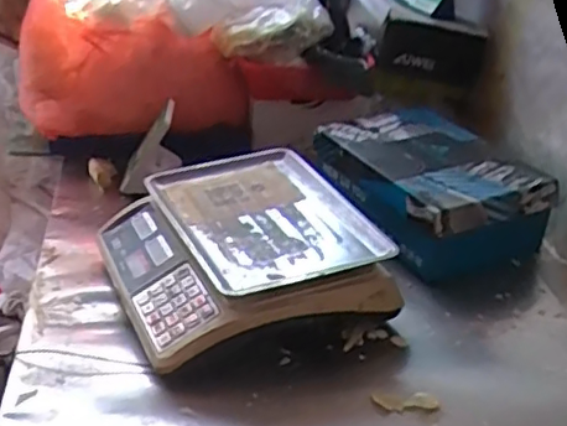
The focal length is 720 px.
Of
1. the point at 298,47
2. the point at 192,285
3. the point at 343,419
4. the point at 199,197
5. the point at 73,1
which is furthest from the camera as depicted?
the point at 298,47

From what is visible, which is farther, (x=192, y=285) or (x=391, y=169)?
(x=391, y=169)

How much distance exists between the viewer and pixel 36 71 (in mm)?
1258

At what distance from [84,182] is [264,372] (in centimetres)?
61.8

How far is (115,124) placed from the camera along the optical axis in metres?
1.41

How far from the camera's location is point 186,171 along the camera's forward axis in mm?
1099

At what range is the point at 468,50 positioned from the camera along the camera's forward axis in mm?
1439

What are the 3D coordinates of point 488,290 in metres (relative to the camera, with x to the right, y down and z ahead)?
(0.313, 0.118, 1.095)

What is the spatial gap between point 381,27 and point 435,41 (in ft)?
0.35

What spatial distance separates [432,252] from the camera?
1037mm

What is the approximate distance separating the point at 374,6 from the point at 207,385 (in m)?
0.95

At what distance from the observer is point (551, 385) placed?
866 mm

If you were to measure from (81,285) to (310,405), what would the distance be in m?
0.40

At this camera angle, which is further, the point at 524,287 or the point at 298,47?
the point at 298,47

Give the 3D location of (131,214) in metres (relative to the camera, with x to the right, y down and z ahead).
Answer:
(-0.230, 0.003, 1.085)

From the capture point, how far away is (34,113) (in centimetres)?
129.4

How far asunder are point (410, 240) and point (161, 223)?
0.36 m

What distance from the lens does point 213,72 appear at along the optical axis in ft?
4.58

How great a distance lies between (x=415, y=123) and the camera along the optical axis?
127.0 cm

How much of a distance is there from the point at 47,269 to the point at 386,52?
0.75 meters

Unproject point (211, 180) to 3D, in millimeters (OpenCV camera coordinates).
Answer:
(-111, -50, 1102)

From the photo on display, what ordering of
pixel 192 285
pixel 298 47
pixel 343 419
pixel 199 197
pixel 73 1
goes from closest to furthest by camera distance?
pixel 343 419
pixel 192 285
pixel 199 197
pixel 73 1
pixel 298 47
